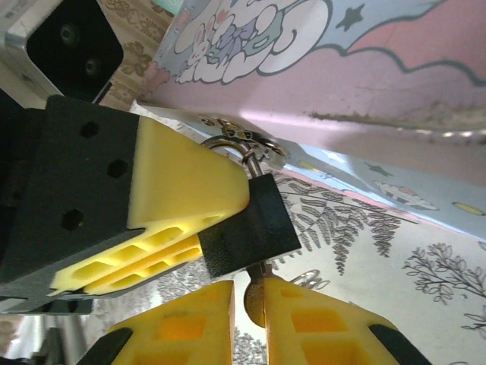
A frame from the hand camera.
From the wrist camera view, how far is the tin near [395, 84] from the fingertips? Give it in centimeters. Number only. 7.2
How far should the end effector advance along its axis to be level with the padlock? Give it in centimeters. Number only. 1.2
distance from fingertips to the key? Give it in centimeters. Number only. 0.6
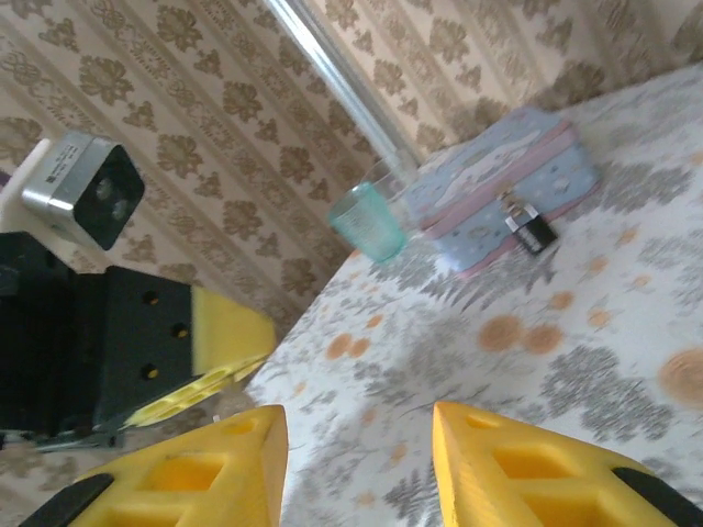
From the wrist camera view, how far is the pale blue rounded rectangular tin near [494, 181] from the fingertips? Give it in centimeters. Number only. 36.1
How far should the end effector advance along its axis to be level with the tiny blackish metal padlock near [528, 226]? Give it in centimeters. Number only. 31.5
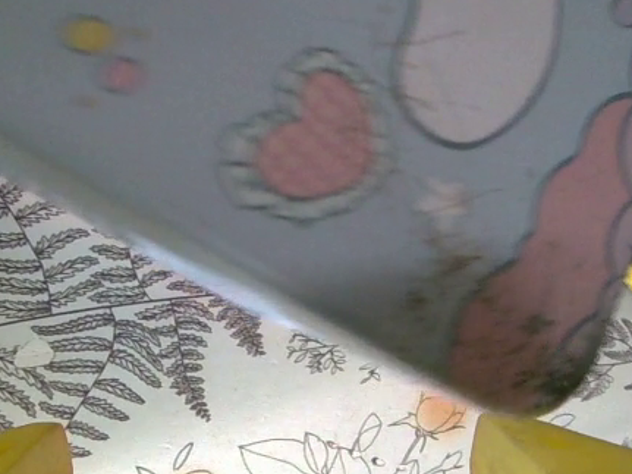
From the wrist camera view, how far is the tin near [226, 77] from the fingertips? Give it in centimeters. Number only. 6.0
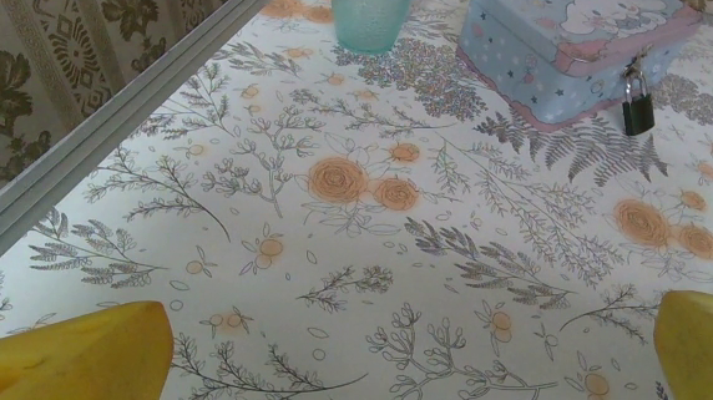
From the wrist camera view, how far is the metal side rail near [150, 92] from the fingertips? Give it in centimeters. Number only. 35.0
